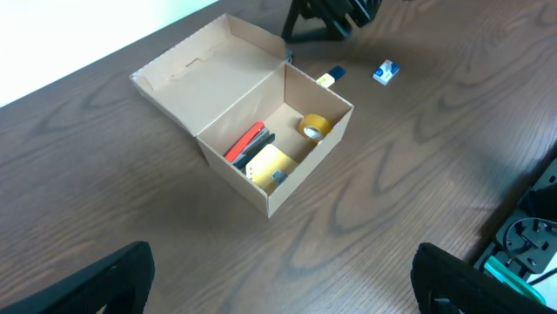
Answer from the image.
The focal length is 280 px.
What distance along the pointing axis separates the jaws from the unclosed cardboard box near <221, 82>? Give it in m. 0.377 meters or so.
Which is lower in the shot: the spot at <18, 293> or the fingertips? In the shot, the spot at <18, 293> appears lower than the fingertips.
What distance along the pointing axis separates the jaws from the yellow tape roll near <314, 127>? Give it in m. 0.365 meters or so.
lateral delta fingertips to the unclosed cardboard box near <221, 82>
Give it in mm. Probably 93 millimeters to the left.
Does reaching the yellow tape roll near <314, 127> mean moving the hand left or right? Confirmed: right.
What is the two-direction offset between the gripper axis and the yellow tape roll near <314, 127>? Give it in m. The gripper should go 0.055 meters to the right and 0.088 meters down.
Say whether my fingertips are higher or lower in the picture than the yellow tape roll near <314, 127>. The fingertips are lower in the picture.
